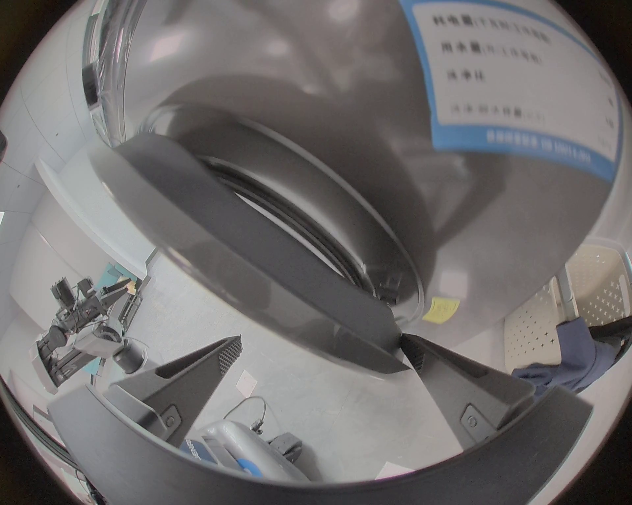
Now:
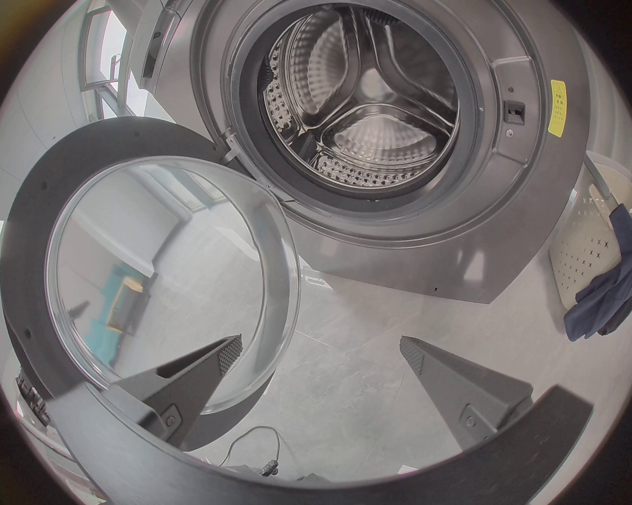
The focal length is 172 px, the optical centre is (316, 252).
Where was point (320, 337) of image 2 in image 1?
[283, 364]
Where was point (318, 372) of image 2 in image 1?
[279, 392]
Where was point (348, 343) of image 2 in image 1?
[303, 373]
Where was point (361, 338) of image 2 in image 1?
[314, 371]
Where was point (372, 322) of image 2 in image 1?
[324, 359]
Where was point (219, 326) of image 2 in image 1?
[204, 341]
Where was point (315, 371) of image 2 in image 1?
[276, 391]
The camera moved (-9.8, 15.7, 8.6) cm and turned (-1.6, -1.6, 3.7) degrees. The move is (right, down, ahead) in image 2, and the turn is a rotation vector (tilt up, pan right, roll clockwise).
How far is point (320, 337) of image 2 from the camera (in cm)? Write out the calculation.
In image 1: (283, 364)
Lens distortion: too large to triangulate
Estimated depth ≈ 52.7 cm
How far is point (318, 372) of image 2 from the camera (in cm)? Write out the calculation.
In image 1: (279, 392)
Lens distortion: too large to triangulate
Estimated depth ≈ 46.1 cm
